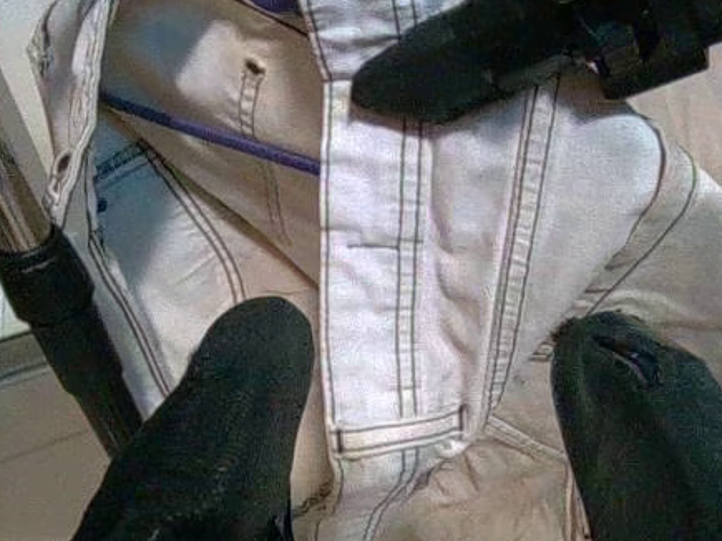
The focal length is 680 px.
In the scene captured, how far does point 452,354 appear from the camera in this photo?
0.231 m

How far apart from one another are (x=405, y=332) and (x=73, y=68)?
0.543 feet

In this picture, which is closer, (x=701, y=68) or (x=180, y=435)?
(x=180, y=435)

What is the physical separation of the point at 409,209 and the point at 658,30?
0.087 m

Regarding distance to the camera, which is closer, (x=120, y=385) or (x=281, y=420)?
(x=281, y=420)

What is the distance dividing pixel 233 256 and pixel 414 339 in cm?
17.2

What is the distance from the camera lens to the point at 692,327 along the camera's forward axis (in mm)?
259

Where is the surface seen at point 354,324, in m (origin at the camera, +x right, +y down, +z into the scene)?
(-0.001, 0.018, 0.220)

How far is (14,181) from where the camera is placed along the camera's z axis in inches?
8.95

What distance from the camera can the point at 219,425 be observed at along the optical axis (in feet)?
0.229

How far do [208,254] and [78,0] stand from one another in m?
0.142

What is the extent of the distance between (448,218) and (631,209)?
61 millimetres

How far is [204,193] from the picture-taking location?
0.361 m

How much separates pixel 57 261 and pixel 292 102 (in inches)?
4.18

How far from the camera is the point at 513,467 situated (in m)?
0.376

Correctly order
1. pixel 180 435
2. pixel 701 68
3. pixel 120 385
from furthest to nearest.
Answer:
pixel 120 385, pixel 701 68, pixel 180 435

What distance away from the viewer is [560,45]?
180 millimetres

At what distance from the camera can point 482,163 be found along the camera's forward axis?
210 millimetres

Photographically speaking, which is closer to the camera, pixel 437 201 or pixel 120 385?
pixel 437 201

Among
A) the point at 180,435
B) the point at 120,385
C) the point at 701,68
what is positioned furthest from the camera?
the point at 120,385

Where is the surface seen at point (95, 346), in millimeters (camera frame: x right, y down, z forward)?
(-104, 30, 268)

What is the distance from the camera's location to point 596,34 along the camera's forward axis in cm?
17.6

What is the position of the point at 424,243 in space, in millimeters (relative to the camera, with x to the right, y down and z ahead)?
(21, -9, 220)
